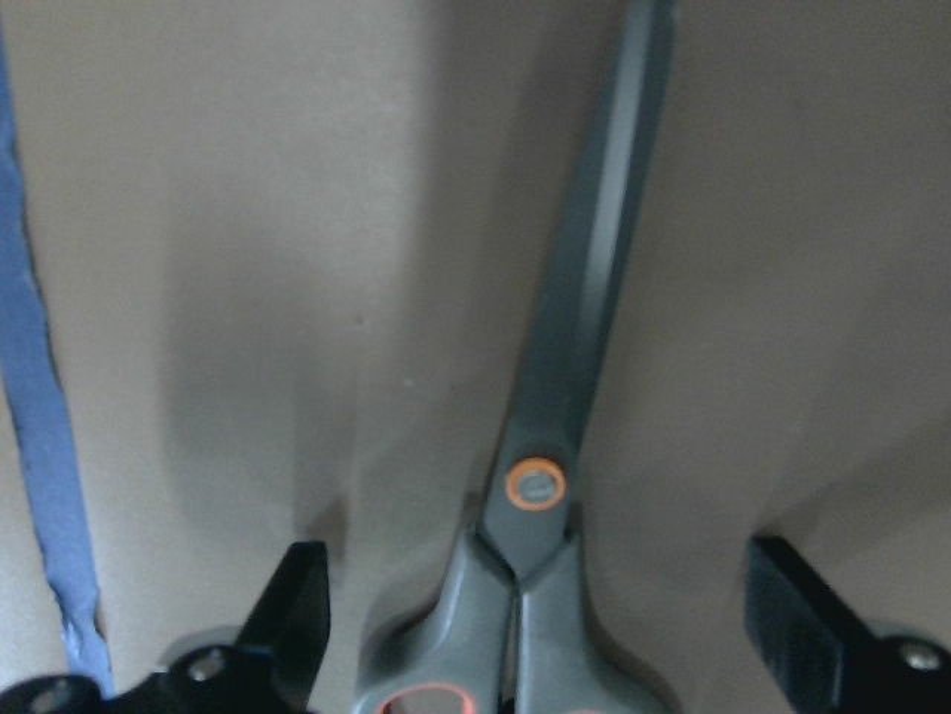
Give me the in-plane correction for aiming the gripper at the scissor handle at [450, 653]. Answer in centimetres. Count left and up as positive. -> [2, 0]
